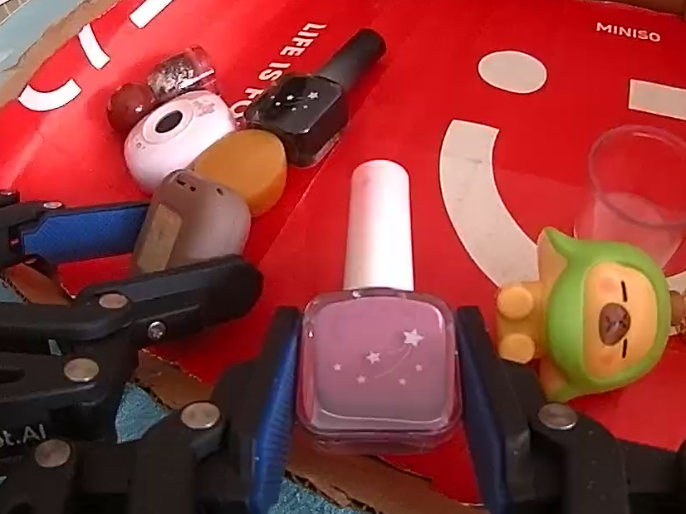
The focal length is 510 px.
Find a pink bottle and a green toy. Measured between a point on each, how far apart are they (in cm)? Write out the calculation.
Pink bottle: at (374, 363), depth ≈ 10.3 cm
Green toy: at (603, 322), depth ≈ 10.8 cm
Gap across the image ≈ 5.4 cm
Depth gap = 10.8 - 10.3 = 0.5 cm
Distance = √(gap across the image² + depth gap²) = √(5.4² + 0.5²) = 5.4 cm
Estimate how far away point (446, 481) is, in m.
0.115
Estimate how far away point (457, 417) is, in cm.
9.5
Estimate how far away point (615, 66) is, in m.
0.221
